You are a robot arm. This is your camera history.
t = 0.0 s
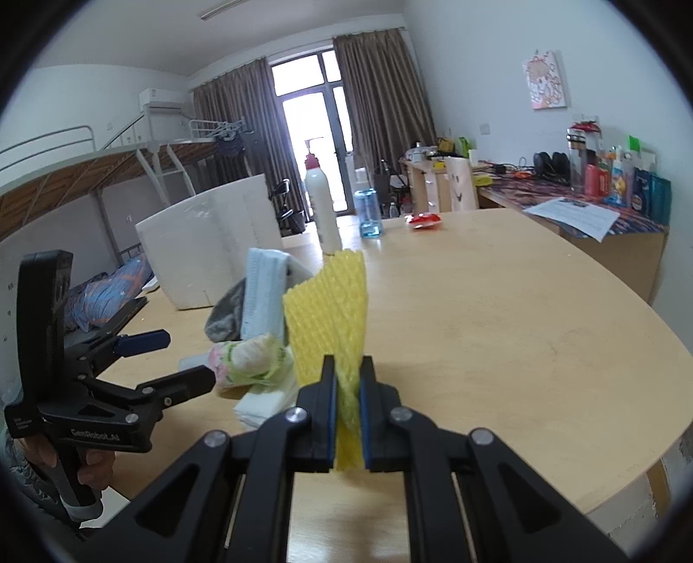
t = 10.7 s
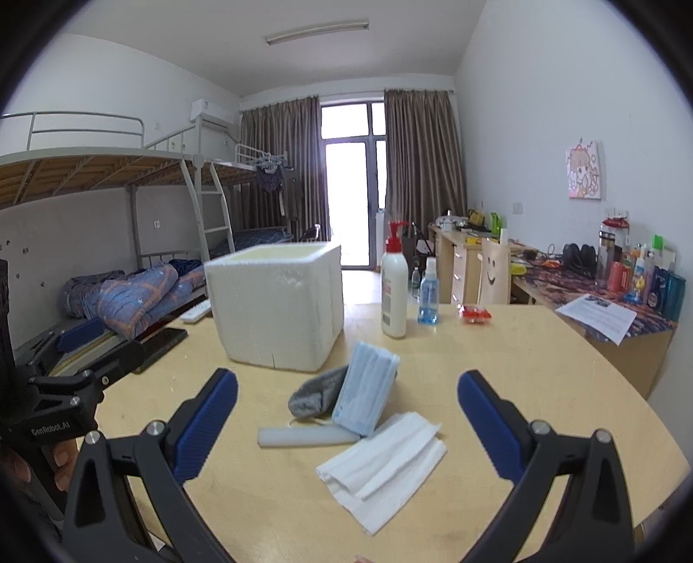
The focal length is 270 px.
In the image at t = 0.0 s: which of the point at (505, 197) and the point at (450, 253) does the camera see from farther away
point at (505, 197)
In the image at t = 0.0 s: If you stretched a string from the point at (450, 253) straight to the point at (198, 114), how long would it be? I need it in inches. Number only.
175.9
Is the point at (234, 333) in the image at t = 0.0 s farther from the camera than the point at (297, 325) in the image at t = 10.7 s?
no
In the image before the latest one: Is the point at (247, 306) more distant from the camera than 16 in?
no
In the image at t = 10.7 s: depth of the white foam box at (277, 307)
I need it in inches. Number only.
13.4
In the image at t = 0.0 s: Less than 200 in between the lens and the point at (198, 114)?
yes
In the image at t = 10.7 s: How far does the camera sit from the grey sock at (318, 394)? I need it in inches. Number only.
11.0
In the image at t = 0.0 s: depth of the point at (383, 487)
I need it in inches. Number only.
4.7
